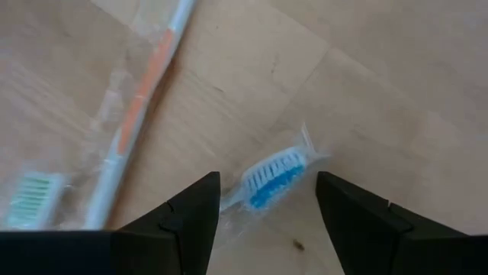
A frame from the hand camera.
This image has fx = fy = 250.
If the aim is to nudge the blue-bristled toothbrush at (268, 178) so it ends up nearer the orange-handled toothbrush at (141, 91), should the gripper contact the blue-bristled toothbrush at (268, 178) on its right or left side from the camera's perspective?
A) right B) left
A

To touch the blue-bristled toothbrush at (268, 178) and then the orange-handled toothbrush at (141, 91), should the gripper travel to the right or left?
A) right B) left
B

